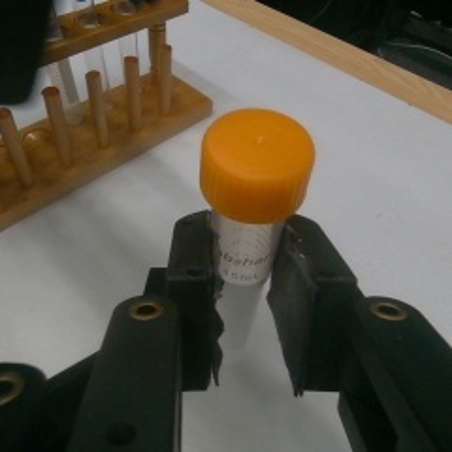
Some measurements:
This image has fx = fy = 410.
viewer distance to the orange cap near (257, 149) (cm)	6
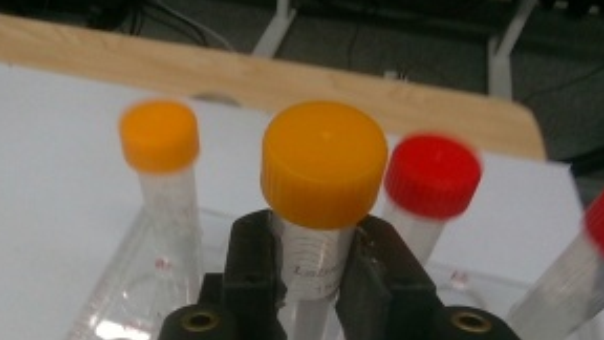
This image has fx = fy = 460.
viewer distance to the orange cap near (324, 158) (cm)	6
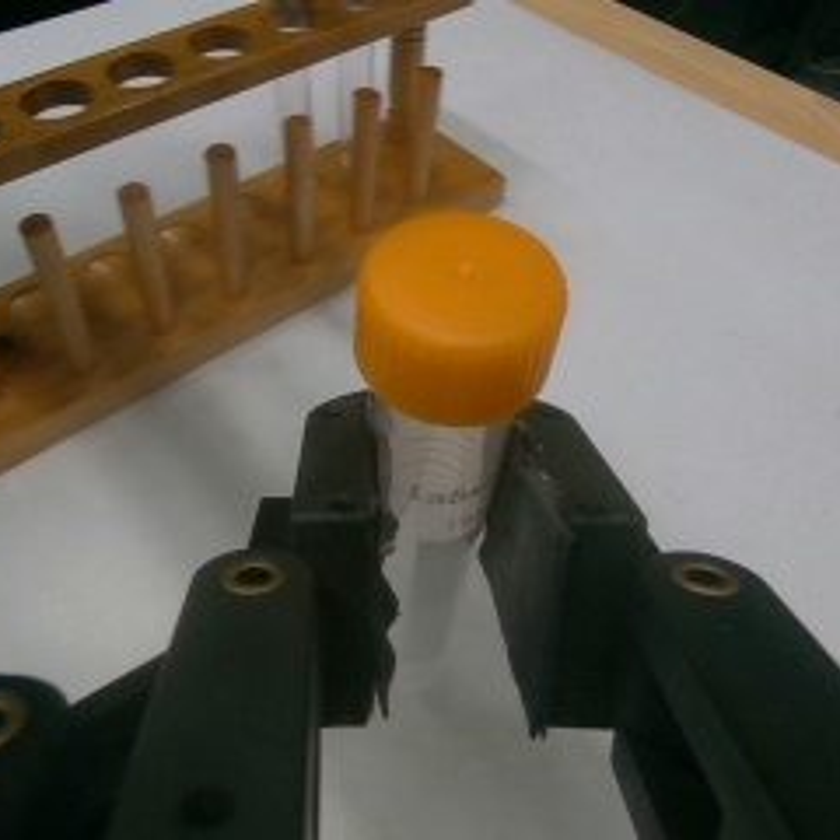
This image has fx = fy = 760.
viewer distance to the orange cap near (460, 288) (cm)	6
